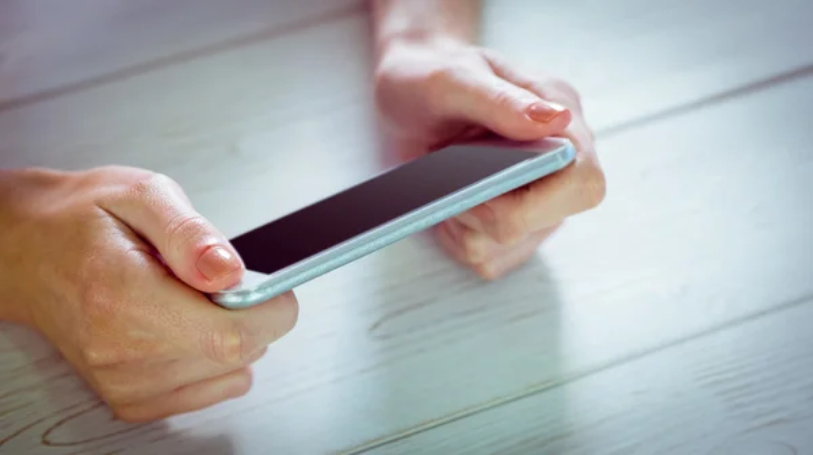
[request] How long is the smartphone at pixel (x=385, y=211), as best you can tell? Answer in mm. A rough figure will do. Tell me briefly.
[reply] 133 mm, roughly.
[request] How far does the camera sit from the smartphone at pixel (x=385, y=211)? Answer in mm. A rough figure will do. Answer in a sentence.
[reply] It's about 499 mm away.
